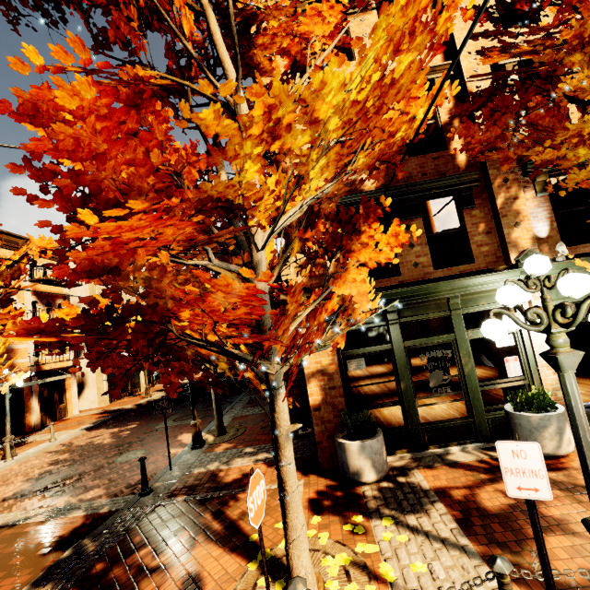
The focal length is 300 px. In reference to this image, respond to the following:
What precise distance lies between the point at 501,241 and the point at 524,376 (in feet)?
10.7

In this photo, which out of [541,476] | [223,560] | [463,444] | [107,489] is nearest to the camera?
[541,476]

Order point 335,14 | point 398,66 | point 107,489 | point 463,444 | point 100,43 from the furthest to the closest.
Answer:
point 107,489
point 463,444
point 335,14
point 100,43
point 398,66

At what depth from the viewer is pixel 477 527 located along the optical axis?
4414mm

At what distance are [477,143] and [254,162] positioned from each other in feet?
16.3

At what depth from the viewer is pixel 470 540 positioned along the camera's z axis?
4.20m

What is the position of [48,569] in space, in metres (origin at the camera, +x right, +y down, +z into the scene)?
(-4.31, 4.79, 5.15)

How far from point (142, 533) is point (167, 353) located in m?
5.85

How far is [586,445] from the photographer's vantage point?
3045mm

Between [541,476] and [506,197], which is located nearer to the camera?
[541,476]

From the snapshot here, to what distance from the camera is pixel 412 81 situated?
2.30 m

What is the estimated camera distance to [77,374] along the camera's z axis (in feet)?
74.2

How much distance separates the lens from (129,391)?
83.4 feet

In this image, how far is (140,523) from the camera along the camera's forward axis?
6.02 metres

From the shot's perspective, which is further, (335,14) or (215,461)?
(215,461)

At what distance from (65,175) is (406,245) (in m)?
7.04

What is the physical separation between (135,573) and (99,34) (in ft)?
24.7

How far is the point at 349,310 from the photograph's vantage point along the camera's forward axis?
4137 millimetres

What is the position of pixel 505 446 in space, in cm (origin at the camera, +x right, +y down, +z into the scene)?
(193, 139, 270)

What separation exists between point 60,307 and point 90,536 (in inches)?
802

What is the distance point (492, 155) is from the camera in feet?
20.2

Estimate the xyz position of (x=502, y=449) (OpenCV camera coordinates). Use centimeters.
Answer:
(191, 142, 271)

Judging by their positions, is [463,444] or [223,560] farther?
[463,444]
